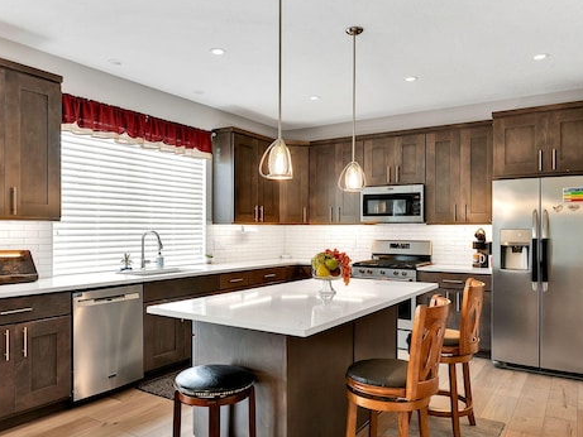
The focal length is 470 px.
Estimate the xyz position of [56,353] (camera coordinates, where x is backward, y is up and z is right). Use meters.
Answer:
(-3.22, -0.93, -1.62)

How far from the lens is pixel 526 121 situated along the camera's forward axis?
14.7 feet

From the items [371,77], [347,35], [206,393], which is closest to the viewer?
[206,393]

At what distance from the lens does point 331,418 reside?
8.76 feet

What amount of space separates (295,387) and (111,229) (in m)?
2.74

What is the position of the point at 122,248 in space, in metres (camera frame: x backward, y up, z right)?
(-4.46, -0.28, -1.60)

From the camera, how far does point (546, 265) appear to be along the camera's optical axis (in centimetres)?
419

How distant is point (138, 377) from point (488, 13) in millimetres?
3688

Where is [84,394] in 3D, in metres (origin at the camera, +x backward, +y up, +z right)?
(-3.39, -1.28, -1.51)

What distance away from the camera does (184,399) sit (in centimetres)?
212

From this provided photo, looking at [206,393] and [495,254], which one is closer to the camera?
[206,393]

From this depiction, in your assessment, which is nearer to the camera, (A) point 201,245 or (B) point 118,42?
(B) point 118,42

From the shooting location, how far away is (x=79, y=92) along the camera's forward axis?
402 centimetres

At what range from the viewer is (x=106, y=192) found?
4332mm

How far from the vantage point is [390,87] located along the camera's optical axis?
4672 millimetres

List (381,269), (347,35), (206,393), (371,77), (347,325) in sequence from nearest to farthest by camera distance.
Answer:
1. (206,393)
2. (347,325)
3. (347,35)
4. (371,77)
5. (381,269)

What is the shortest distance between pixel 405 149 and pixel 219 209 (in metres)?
2.26

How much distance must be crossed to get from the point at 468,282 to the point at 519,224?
1.78 m

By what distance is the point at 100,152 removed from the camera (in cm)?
428

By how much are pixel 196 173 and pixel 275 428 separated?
3.53m

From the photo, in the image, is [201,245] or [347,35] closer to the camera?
[347,35]

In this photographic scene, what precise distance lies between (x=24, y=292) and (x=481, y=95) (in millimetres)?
4523

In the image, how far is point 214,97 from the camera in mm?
4998
